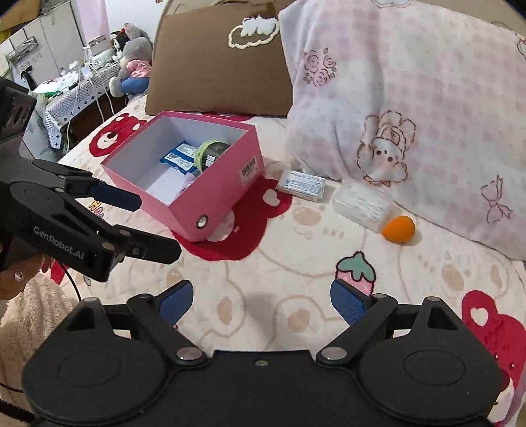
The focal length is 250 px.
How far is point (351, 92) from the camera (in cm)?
33.7
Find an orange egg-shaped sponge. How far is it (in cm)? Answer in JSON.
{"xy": [397, 228], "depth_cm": 32.6}
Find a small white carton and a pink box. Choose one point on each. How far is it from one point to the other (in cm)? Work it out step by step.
Small white carton: pixel (302, 184), depth ≈ 41.8 cm
Pink box: pixel (230, 200), depth ≈ 42.4 cm
Difference across the image ≈ 12.8 cm
Depth difference = 42.4 - 41.8 = 0.6 cm
Distance = √(difference across the image² + depth difference²) = √(12.8² + 0.6²) = 12.8 cm
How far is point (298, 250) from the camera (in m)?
0.372
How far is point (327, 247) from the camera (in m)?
0.364
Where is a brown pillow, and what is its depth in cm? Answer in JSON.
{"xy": [217, 72], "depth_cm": 52.9}
